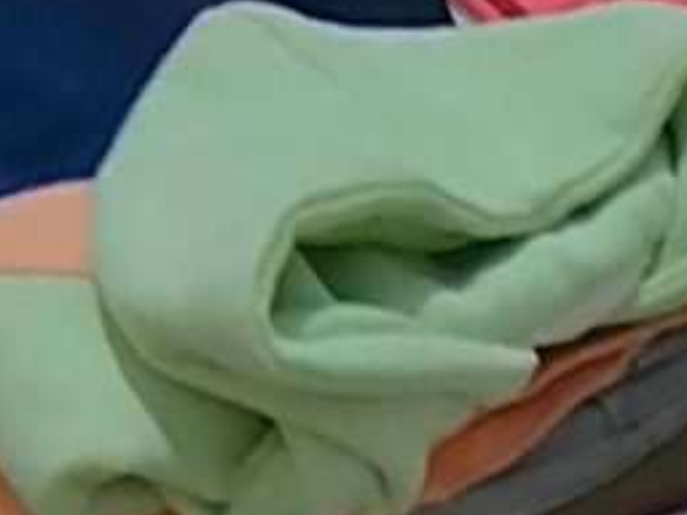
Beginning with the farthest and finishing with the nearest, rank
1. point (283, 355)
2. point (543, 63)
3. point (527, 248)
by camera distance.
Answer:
point (543, 63) > point (527, 248) > point (283, 355)

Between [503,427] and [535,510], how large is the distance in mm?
30

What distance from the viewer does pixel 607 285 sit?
500 mm

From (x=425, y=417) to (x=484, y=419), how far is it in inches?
2.61

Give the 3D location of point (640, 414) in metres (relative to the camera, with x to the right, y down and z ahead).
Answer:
(0.099, 0.052, 0.531)

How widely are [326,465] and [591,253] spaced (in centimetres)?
11.7

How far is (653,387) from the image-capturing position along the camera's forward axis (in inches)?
21.03

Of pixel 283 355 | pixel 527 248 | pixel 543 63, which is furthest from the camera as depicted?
pixel 543 63

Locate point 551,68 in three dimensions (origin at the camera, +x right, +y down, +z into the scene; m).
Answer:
(0.074, -0.067, 0.573)

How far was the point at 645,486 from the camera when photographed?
52.9 centimetres

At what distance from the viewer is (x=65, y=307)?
1.516 ft

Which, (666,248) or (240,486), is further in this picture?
(666,248)

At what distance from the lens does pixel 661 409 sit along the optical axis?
534 mm

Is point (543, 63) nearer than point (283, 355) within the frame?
No

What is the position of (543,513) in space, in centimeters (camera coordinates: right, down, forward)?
(6.5, 8.3, 51.6)

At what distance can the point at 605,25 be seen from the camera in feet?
1.900

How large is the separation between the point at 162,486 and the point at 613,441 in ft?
0.555

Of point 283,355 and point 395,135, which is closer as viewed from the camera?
point 283,355

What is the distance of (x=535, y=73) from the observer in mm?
574

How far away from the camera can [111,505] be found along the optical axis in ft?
1.422

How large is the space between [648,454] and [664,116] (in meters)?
0.112

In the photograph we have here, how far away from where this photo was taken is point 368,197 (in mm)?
444

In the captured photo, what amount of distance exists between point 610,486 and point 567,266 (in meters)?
0.082
